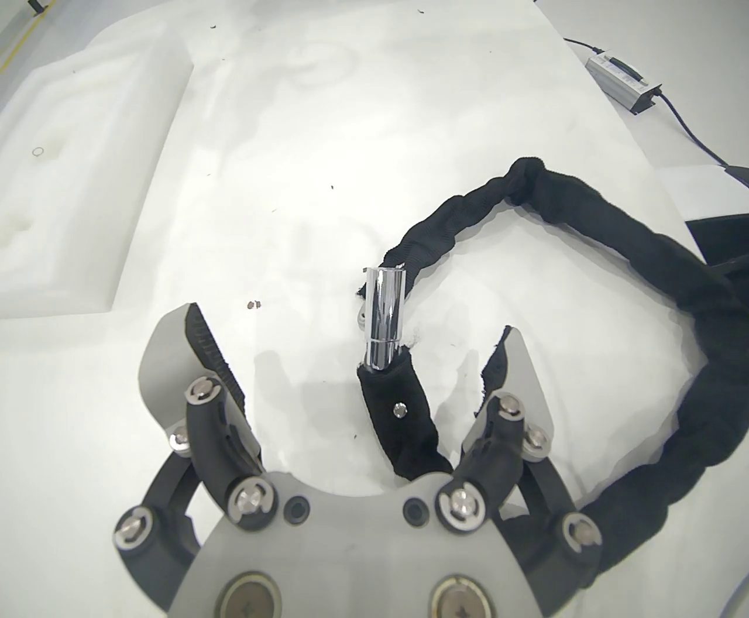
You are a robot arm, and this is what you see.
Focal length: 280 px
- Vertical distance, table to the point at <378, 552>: 9.6cm.
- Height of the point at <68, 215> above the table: 4.0cm.
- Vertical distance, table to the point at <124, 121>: 3.3cm.
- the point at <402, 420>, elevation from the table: 2.0cm.
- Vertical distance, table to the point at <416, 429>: 1.7cm.
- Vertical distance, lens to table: 16.1cm.
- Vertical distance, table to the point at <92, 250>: 2.2cm.
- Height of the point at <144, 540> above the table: 9.5cm.
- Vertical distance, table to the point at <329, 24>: 0.0cm.
